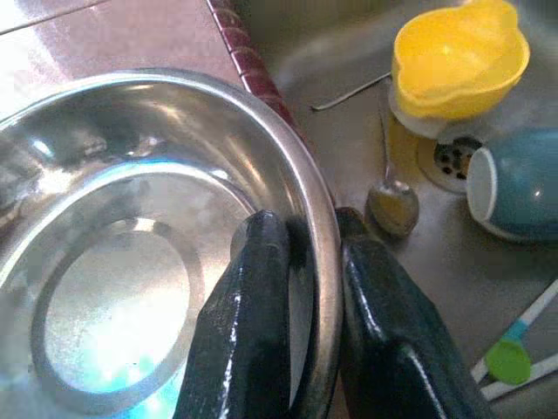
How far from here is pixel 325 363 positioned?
0.07 m

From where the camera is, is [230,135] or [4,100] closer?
[230,135]

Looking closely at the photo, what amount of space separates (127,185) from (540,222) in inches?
9.83

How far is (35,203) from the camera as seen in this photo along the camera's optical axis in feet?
0.48

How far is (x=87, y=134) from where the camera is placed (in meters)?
0.14

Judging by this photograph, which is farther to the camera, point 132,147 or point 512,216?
point 512,216

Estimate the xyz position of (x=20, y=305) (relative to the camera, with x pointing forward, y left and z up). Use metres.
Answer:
(0.132, 0.098, -0.038)

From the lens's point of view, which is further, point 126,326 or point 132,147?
point 132,147

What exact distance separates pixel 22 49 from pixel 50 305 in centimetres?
17.1

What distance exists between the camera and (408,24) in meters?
0.32

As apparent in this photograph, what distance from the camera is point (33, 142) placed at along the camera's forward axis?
0.14m

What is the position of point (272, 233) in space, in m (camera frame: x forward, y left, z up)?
(0.080, 0.002, -0.006)

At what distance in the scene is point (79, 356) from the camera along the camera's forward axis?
0.12 meters

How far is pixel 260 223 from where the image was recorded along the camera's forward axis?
85 mm

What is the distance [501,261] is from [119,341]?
0.27m

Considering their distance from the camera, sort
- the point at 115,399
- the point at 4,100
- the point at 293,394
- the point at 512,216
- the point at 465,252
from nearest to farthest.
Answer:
the point at 293,394 < the point at 115,399 < the point at 4,100 < the point at 512,216 < the point at 465,252

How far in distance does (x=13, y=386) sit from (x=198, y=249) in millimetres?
76

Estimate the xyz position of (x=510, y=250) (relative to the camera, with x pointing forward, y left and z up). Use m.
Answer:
(0.269, -0.177, -0.035)

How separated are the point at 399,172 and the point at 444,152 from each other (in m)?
0.05

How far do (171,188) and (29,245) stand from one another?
0.06 m

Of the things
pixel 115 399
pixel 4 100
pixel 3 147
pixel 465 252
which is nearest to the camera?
pixel 115 399

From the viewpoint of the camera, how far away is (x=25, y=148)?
0.449 ft

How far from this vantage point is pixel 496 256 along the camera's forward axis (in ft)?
0.89
